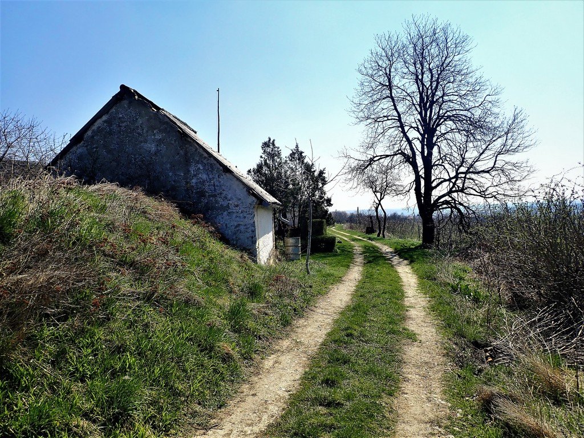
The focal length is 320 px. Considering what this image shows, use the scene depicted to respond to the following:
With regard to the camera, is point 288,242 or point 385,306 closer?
point 385,306

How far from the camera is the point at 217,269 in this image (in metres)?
7.85

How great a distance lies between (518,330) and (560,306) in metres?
1.89

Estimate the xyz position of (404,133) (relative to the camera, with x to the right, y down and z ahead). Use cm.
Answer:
(802, -614, 2264)

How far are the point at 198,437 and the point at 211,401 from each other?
0.65 m

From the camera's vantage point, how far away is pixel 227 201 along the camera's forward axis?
11.5 m

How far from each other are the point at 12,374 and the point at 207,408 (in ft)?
6.83

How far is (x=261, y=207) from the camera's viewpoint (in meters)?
12.7

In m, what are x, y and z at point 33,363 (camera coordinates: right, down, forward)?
(-2.74, 1.53, 3.36)

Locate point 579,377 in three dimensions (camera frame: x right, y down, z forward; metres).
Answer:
(3.83, 2.11, 4.21)

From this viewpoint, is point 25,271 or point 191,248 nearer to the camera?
point 25,271

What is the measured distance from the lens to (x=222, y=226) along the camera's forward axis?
11.5 meters

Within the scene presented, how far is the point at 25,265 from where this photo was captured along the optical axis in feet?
13.4

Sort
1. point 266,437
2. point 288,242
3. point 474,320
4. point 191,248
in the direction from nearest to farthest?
point 266,437
point 474,320
point 191,248
point 288,242

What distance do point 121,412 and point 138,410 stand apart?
0.19 m

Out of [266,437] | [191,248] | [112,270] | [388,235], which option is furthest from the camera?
[388,235]

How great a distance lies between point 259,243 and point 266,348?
6273mm

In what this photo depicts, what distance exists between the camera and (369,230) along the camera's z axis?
129 feet

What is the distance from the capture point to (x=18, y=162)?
8.45 m

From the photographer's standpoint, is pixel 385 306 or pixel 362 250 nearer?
pixel 385 306

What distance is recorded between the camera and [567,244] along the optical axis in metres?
5.98

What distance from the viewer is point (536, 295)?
21.5ft

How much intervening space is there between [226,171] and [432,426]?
31.7ft
